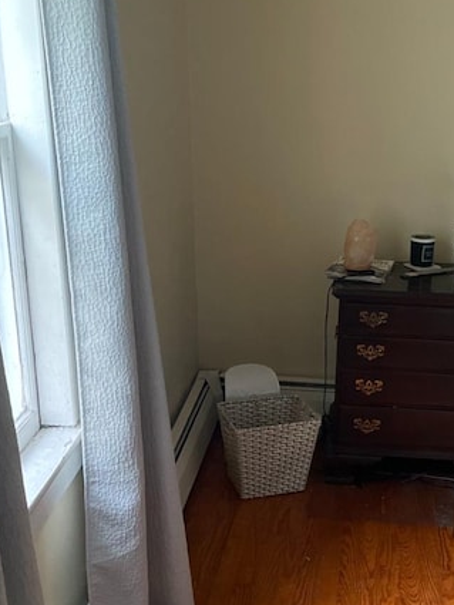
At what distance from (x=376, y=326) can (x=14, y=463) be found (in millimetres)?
1676

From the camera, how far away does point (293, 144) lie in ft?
9.83

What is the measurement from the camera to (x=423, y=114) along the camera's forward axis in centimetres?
290

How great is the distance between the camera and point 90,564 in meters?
1.78

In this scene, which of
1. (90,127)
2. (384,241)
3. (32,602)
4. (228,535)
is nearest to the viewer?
(32,602)

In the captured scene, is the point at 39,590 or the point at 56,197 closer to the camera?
the point at 39,590

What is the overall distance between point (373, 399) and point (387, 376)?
0.09 m

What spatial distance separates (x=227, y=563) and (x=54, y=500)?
0.85m

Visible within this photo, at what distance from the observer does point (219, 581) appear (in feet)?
7.52

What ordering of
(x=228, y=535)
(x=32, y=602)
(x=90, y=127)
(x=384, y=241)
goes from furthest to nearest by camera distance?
(x=384, y=241) > (x=228, y=535) > (x=90, y=127) > (x=32, y=602)

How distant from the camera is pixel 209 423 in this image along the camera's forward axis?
3077 millimetres

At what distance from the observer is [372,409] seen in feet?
8.98

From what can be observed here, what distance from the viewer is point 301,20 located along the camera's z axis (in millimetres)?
2890

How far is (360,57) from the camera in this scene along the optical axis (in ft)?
9.48

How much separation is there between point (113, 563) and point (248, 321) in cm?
151

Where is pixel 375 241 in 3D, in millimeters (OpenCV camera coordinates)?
(478, -197, 2832)

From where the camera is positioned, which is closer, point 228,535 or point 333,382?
point 228,535

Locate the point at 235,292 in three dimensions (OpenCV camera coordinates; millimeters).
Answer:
(32, -34, 3172)

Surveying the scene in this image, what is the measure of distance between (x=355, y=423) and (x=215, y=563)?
66 cm

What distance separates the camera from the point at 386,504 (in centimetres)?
266

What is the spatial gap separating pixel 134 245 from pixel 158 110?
942 millimetres

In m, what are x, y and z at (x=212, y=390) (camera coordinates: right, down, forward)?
(-0.05, 0.32, 3.18)

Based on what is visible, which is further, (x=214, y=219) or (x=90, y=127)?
(x=214, y=219)
